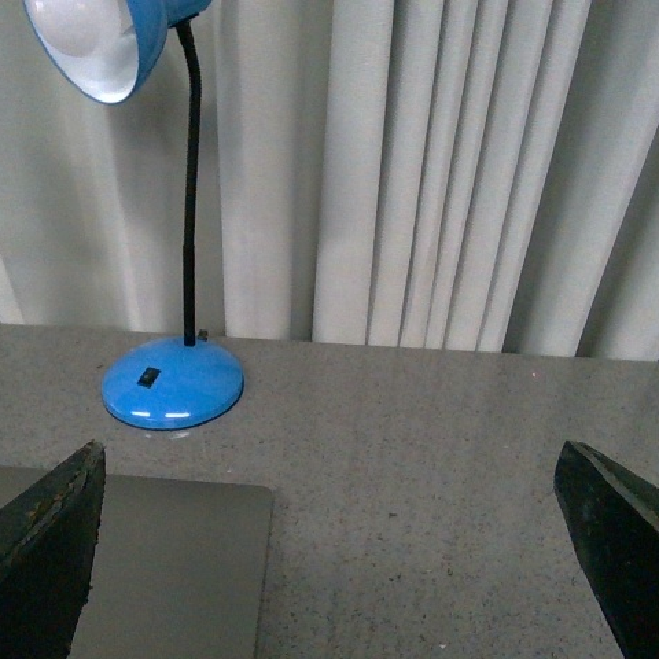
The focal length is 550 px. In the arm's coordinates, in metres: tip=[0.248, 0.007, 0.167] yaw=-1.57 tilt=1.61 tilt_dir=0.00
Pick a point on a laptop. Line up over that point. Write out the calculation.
Laptop: pixel (181, 548)
Where the gripper would land: below the picture
Error right in the picture ≈ -0.079 m
Error up in the picture ≈ 0.188 m
Picture right, in the arm's axes = (cos(yaw), sin(yaw)) = (cos(-1.57), sin(-1.57)) = (0.001, -1.000)
Picture up, in the arm's axes = (-sin(yaw), cos(yaw)) = (1.000, 0.001)
Move = error right × picture right + error up × picture up = -0.079 × (0.001, -1.000) + 0.188 × (1.000, 0.001) = (0.188, 0.079) m
Target = tip + move = (0.248, 0.007) + (0.188, 0.079) = (0.436, 0.086) m
Distance to move = √(0.188² + 0.079²) = 0.204 m
Lined up to begin with (within 0.02 m)? 0.204 ≥ 0.02, so no
